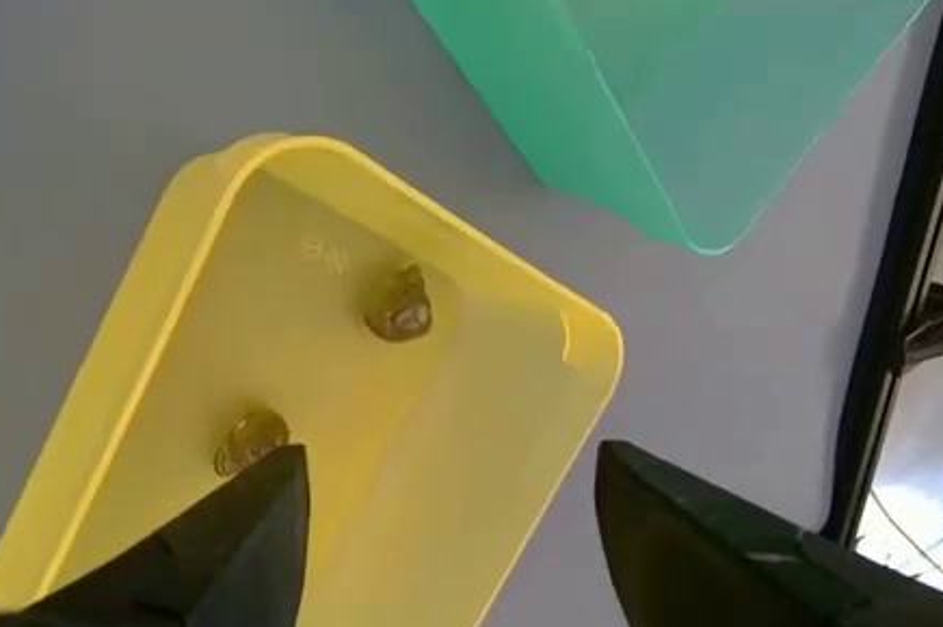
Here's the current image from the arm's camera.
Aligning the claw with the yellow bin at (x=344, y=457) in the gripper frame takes 24 millimetres to the left and 58 millimetres down.
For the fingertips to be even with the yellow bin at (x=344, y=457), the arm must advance 123 millimetres.
